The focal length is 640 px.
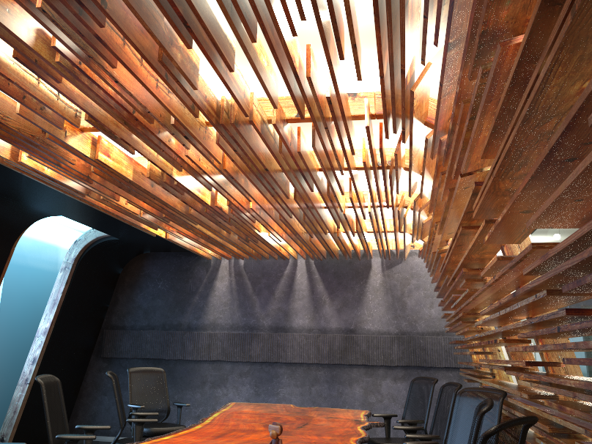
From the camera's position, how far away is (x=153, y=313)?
439 inches

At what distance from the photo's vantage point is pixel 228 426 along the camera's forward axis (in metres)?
5.87

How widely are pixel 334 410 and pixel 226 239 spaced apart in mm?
2699

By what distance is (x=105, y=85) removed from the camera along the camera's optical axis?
12.2ft

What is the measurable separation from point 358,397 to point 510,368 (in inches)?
231

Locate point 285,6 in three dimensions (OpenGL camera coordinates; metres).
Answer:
(-0.05, 0.96, -2.77)

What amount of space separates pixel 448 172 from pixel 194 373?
7.53m

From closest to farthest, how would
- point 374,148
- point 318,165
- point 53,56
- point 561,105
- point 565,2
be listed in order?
point 565,2
point 561,105
point 53,56
point 374,148
point 318,165

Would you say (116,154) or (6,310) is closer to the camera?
(116,154)

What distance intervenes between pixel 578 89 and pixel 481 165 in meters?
1.83

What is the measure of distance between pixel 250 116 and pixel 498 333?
2306mm

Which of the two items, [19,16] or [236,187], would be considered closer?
[19,16]

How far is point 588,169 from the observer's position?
1785 mm

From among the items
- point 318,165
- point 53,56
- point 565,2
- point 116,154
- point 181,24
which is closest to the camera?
point 565,2

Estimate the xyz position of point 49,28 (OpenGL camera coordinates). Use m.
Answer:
(-1.19, 0.93, -2.98)

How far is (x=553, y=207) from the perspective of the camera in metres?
2.25

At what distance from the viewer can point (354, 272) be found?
35.2ft

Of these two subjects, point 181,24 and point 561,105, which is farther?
point 181,24

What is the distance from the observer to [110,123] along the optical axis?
14.5 feet

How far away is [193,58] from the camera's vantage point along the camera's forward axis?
3.64 metres

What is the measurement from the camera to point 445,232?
5.77m

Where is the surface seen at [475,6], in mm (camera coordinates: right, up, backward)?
(672, 803, -2345)

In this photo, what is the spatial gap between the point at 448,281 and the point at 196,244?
433cm
